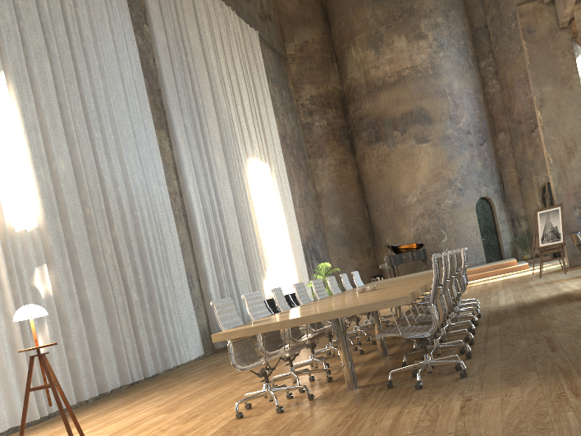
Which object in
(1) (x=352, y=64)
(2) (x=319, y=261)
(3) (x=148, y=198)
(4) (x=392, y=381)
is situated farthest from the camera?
(1) (x=352, y=64)

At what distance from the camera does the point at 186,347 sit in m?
12.9

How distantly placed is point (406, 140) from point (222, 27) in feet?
27.1

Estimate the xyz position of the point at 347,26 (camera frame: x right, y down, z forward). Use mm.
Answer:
(2037, -6685, 26193)

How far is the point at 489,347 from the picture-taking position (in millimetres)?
6943

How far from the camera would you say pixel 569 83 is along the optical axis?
1739 cm

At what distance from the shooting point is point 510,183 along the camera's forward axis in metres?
25.8

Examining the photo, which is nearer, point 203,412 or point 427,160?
point 203,412

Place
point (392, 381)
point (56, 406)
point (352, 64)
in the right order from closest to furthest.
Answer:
point (392, 381) → point (56, 406) → point (352, 64)

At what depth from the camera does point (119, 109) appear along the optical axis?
12648mm

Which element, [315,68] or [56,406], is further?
[315,68]

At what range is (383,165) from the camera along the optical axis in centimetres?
2549

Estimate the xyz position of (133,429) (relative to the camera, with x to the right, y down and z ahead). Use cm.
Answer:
(-148, 199, 673)

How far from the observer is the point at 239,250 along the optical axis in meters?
16.5

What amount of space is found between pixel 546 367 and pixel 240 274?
11.4m

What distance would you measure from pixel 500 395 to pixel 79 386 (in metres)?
6.51

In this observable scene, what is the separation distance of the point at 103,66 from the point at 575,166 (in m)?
11.1

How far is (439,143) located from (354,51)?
4.51 m

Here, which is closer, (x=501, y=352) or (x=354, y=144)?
(x=501, y=352)

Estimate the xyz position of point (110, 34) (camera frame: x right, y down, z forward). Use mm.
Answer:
(-3064, -3113, 12988)

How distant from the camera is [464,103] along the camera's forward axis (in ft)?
82.3

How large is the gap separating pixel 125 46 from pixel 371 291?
7.69 meters

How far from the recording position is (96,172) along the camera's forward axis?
37.2 feet
